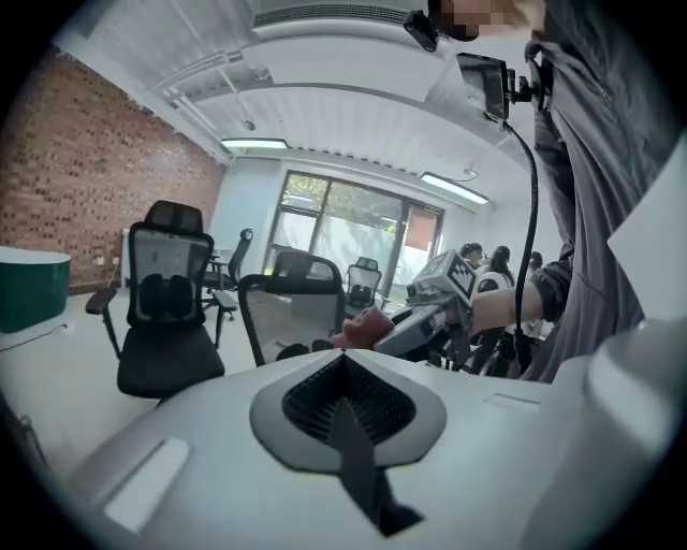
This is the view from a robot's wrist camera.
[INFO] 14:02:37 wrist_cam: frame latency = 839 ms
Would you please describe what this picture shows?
A fisheye view of a bright office with black mesh chairs, a brick wall and large windows, where a person on the right holds a grey device near a reddish object.
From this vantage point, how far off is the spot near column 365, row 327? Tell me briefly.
Estimated at 0.19 m.
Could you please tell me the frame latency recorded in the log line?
The recorded frame latency is 839 ms.
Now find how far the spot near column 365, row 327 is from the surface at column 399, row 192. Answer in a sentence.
I get 3.62 m.
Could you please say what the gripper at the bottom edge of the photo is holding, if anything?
It does not appear to be holding anything.
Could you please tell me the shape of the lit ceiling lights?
Long, thin rectangles
